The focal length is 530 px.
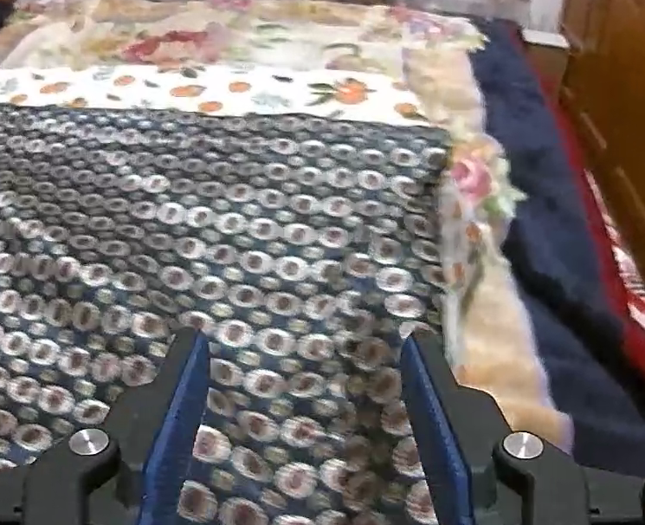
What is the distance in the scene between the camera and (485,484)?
0.072m

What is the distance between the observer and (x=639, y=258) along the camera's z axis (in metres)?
1.389

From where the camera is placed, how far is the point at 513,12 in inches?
76.61

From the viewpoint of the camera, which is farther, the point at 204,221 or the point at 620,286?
the point at 620,286

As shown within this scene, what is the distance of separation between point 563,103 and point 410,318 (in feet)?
6.940

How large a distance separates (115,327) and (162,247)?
58 mm

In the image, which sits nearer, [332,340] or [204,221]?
[332,340]

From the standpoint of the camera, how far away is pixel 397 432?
207 millimetres

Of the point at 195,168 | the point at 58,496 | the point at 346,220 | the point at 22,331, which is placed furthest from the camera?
the point at 195,168

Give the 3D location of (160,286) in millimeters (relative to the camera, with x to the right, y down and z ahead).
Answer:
(-83, 13, 265)

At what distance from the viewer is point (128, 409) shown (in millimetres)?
88

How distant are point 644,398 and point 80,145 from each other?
58.7 centimetres

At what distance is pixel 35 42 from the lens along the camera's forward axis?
1134 millimetres

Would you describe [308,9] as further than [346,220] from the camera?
Yes

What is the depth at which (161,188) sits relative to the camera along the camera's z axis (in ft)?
1.036

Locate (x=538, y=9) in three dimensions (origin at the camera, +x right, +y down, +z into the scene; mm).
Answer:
(929, -1044, 1941)

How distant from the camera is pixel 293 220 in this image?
0.298 metres

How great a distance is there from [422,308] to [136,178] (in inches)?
7.66

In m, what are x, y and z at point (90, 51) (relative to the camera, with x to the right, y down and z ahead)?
(-0.583, -0.518, 1.167)

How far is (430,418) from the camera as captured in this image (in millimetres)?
91

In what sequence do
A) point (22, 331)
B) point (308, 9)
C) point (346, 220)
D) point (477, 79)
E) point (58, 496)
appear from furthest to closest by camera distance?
point (308, 9), point (477, 79), point (346, 220), point (22, 331), point (58, 496)

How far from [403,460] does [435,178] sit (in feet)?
0.598

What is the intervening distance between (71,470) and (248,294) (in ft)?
0.647
